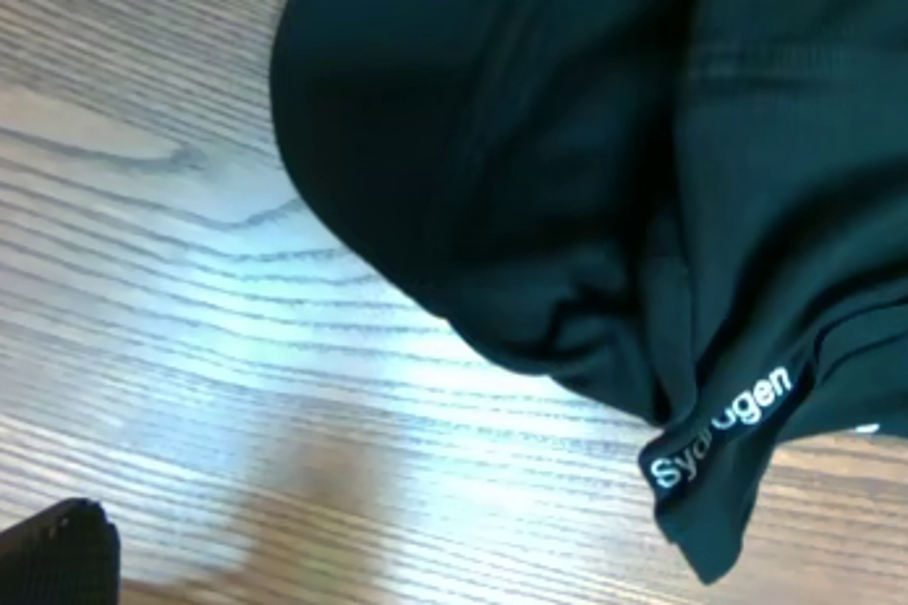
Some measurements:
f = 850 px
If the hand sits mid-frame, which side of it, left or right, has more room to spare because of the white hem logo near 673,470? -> left
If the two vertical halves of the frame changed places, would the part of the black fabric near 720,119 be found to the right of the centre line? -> no
